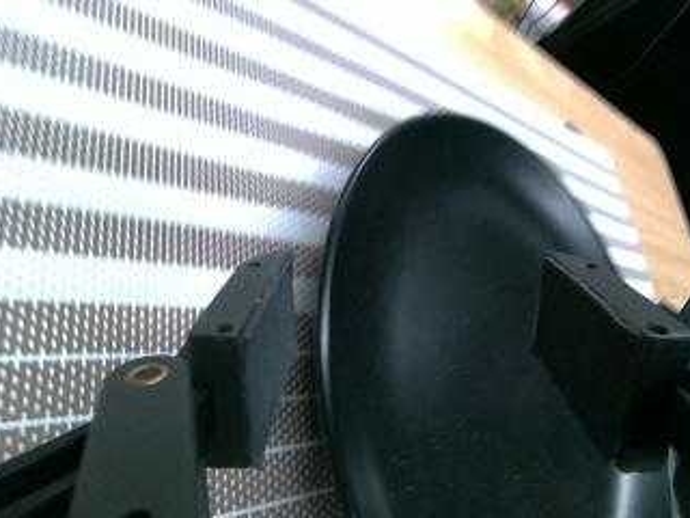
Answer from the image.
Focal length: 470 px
closer one (the plate at (458,324), the point at (419,421)): point at (419,421)
the point at (626,244) z distance from camera (cm): 34.2
the point at (171,234)-to-point at (309,165) depth gap (cm): 3.8
the point at (378,63) distance from viewpoint (cm): 21.1
